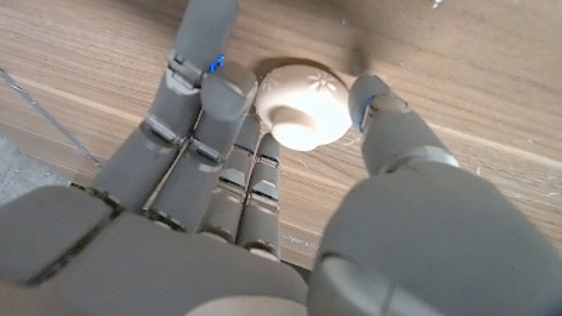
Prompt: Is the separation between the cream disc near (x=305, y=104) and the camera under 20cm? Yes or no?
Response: Yes

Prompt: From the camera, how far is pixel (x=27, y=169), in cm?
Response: 60.7cm from the camera.

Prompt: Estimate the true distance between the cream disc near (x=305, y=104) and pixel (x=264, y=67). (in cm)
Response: About 3.0cm apart.

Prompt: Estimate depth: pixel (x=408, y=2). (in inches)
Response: Somewhere near 4.6in.

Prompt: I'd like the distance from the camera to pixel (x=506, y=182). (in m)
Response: 0.199m or so.

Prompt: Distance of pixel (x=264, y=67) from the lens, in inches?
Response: That's 6.5in.

